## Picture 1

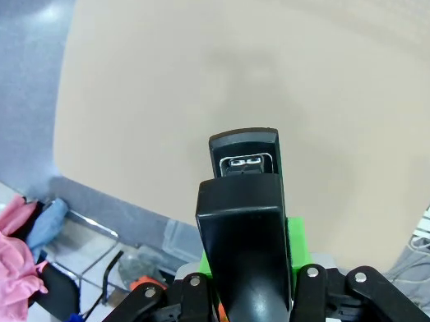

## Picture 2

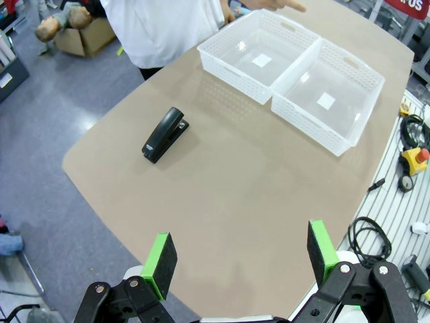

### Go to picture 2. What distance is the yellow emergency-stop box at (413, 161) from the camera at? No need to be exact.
Somewhere near 59 cm.

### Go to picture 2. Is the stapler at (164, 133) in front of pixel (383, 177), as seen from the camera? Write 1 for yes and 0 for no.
1

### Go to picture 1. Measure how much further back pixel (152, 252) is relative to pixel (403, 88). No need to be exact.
Estimated 124 cm.

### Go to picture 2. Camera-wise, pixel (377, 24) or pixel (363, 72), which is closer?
Closer: pixel (363, 72)

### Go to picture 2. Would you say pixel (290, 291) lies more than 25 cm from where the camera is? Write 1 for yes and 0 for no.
1

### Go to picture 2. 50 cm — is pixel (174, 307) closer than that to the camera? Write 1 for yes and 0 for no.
0

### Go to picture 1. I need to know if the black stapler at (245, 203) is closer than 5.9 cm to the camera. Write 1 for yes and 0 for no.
0

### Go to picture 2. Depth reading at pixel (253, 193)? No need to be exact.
48 cm or so.

